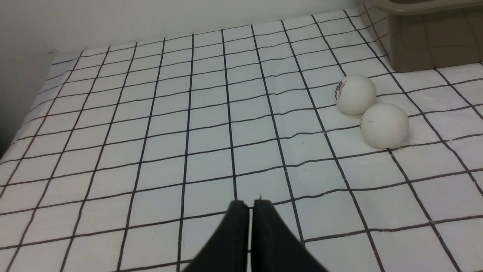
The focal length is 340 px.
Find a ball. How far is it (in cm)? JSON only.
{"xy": [356, 88], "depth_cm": 34.6}
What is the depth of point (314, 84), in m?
0.418
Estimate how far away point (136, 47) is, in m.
0.556
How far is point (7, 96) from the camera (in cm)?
63.4
